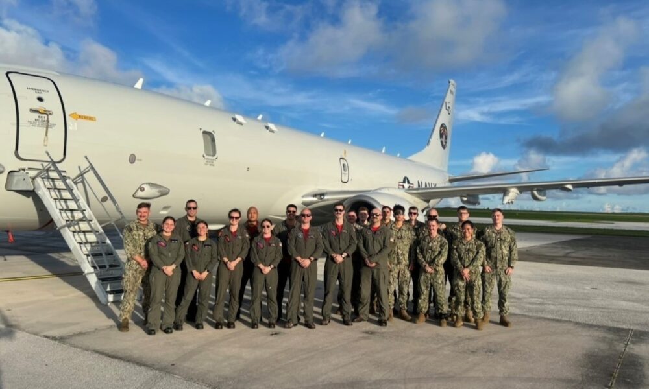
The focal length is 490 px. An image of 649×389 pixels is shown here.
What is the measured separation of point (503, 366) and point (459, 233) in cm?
225

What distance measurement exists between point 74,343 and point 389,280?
414 cm

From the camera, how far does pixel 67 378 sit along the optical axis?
4430 mm

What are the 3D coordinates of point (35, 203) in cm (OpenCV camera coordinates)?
(-488, 15, 827)

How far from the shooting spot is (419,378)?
4598mm

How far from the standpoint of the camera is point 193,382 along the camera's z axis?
439 cm

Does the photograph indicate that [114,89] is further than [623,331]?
Yes

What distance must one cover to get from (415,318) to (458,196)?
9.54 meters

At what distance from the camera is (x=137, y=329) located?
6.29m

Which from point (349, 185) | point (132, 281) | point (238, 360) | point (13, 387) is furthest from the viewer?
point (349, 185)

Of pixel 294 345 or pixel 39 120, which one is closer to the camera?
pixel 294 345

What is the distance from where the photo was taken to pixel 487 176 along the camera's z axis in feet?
70.9

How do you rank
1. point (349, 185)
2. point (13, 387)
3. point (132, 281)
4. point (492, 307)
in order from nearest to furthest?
point (13, 387), point (132, 281), point (492, 307), point (349, 185)

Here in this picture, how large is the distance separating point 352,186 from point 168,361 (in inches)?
484

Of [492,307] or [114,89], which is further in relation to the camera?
[114,89]

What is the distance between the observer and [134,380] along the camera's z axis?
442cm

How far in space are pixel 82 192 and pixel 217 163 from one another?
10.3 ft

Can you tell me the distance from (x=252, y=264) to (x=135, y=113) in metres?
4.47

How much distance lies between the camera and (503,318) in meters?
6.69

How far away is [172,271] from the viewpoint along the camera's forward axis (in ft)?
20.4

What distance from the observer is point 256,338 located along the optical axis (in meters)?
6.01

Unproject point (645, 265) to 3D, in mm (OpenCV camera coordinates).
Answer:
(9294, 2058, 14180)

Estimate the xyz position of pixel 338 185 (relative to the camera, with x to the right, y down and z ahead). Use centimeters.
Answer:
(46, -29, 1605)
